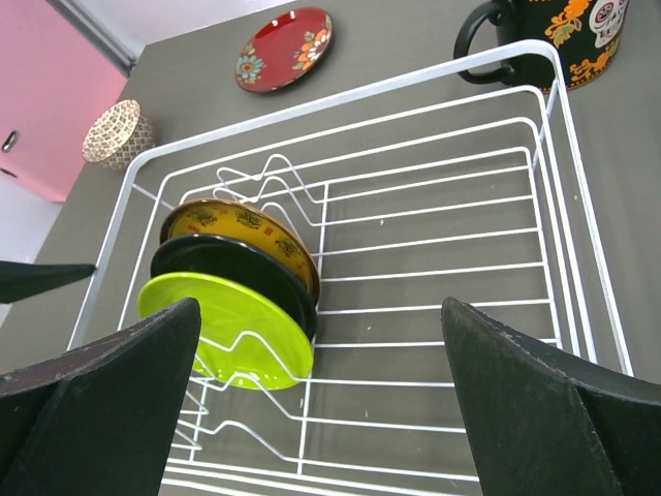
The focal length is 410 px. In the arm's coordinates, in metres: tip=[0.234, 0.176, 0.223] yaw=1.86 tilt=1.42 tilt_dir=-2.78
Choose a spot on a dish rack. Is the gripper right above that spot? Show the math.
Dish rack: pixel (409, 222)
Going straight down, the gripper lands at: (437, 399)
Offset right in the image: about -0.004 m
Offset up in the image: about 0.161 m
Image right, in the arm's axes = (cos(yaw), sin(yaw)) = (cos(1.86), sin(1.86)) = (-0.285, 0.958)
Image up, in the arm's axes = (-sin(yaw), cos(yaw)) = (-0.958, -0.285)
Move = offset right * image right + offset up * image up = -0.004 * (-0.285, 0.958) + 0.161 * (-0.958, -0.285) = (-0.153, -0.050) m
New position = tip + move = (0.234, 0.176) + (-0.153, -0.050) = (0.081, 0.126) m
Distance to move = sqrt((-0.153)^2 + (-0.050)^2) = 0.161 m
Lined up (within 0.02 m)? 0.161 >= 0.02, so no
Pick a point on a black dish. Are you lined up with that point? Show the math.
Black dish: pixel (217, 255)
Going straight down, the gripper lands at: (437, 399)
Offset right in the image: about -0.129 m
Offset up in the image: about 0.095 m
Image right, in the arm's axes = (cos(yaw), sin(yaw)) = (cos(1.86), sin(1.86)) = (-0.285, 0.958)
Image up, in the arm's axes = (-sin(yaw), cos(yaw)) = (-0.958, -0.285)
Move = offset right * image right + offset up * image up = -0.129 * (-0.285, 0.958) + 0.095 * (-0.958, -0.285) = (-0.054, -0.151) m
New position = tip + move = (0.234, 0.176) + (-0.054, -0.151) = (0.180, 0.025) m
Distance to move = sqrt((-0.054)^2 + (-0.151)^2) = 0.160 m
Lined up (within 0.02 m)? 0.160 >= 0.02, so no
